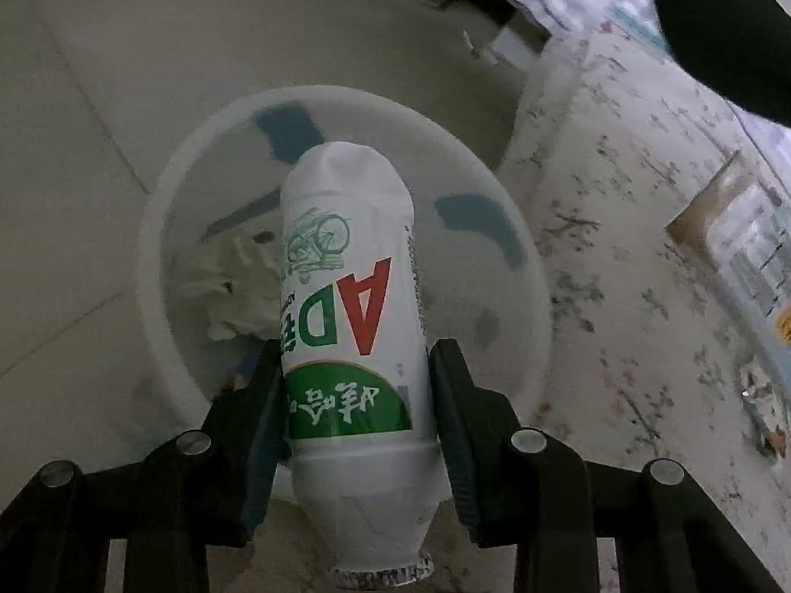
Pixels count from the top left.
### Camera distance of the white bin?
About 221 millimeters

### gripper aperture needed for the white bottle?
About 33 millimeters

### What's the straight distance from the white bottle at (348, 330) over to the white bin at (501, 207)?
About 144 millimeters

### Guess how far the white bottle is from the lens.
About 99 millimeters

